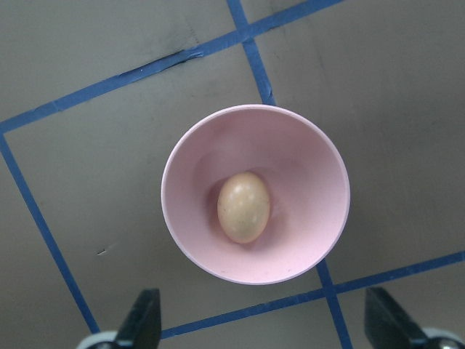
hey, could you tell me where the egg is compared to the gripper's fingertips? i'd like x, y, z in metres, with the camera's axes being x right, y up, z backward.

(-0.005, 0.032, -0.101)

